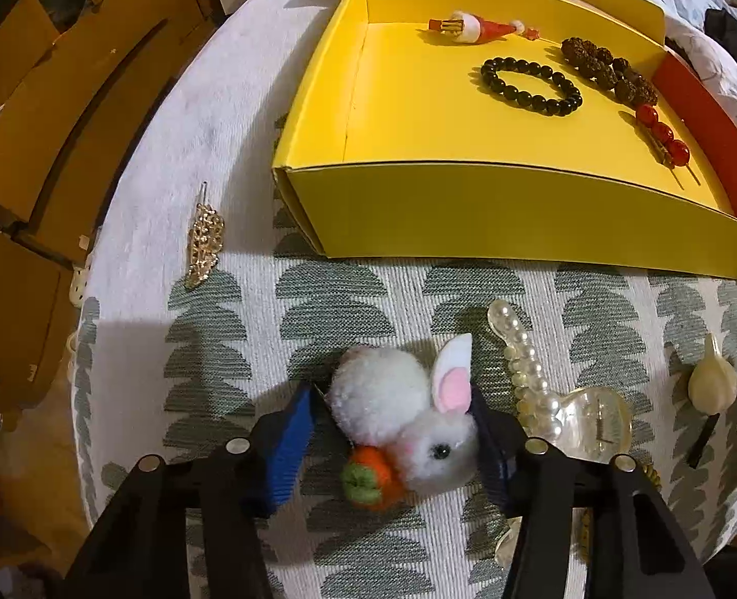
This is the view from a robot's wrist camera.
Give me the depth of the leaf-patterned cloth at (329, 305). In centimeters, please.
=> ~12.9 cm
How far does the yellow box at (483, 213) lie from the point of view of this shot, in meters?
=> ~0.095 m
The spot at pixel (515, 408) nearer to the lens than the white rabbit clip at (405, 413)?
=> no
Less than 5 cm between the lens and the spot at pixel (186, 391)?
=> no
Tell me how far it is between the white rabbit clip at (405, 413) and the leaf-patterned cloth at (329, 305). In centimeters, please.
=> ~5.7 cm
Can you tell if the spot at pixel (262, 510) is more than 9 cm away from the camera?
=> no
